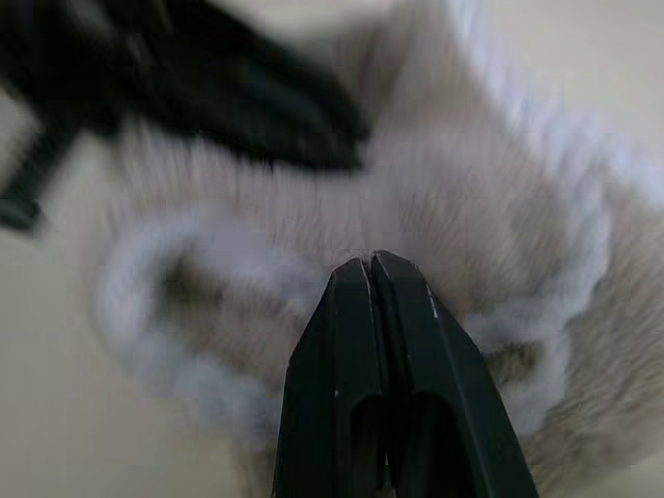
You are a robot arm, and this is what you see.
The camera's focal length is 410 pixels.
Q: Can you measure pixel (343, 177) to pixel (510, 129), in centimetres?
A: 4.4 centimetres
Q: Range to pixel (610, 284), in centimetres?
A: 8.1 centimetres
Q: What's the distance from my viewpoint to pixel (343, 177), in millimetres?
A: 109 millimetres
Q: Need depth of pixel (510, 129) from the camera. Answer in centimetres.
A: 10.2 centimetres
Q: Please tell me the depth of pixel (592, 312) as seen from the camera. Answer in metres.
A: 0.081 metres
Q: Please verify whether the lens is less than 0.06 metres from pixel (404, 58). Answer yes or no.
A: no
